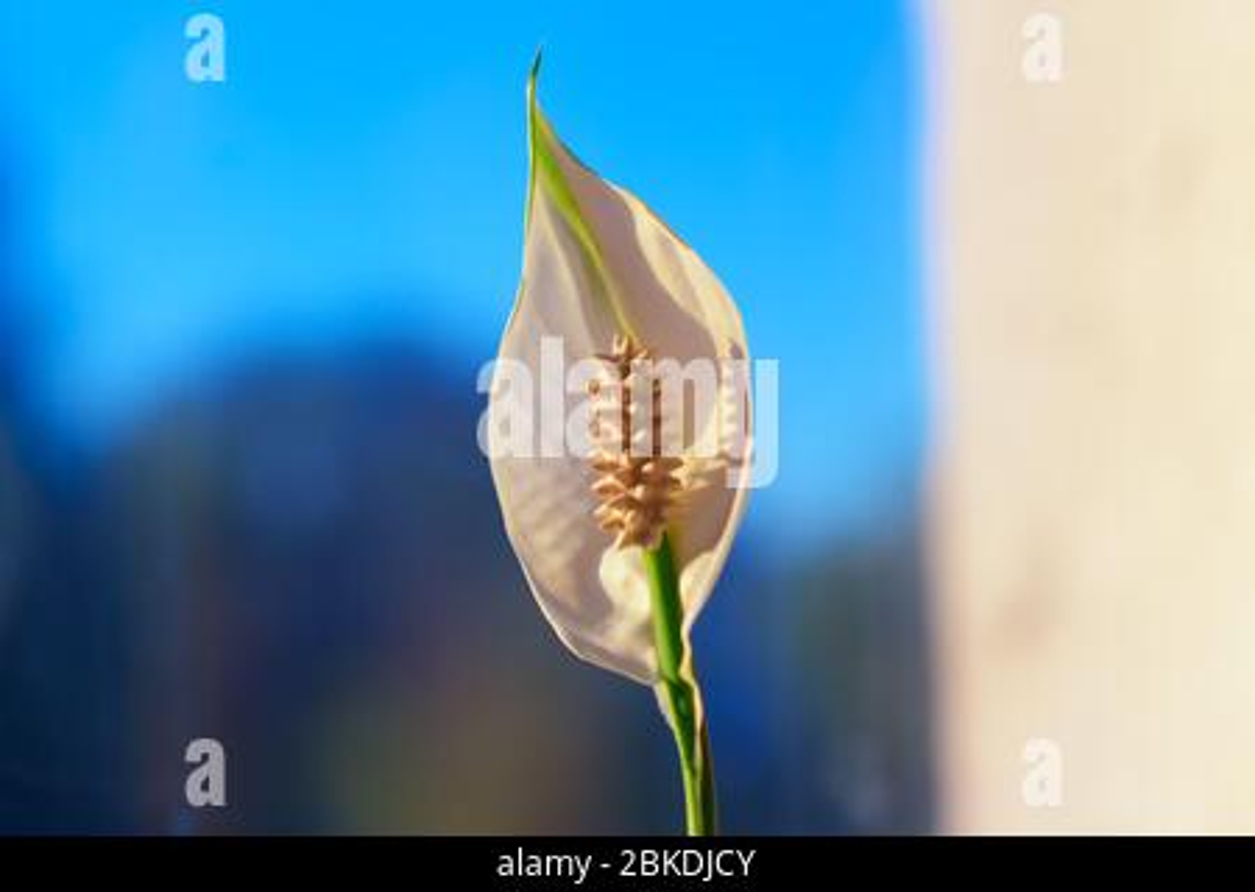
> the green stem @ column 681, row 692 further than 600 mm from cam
no
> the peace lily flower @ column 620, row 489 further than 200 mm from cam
yes
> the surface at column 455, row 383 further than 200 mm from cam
yes
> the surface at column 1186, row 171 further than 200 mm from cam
yes
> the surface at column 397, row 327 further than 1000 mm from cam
no
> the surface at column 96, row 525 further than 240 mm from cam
yes
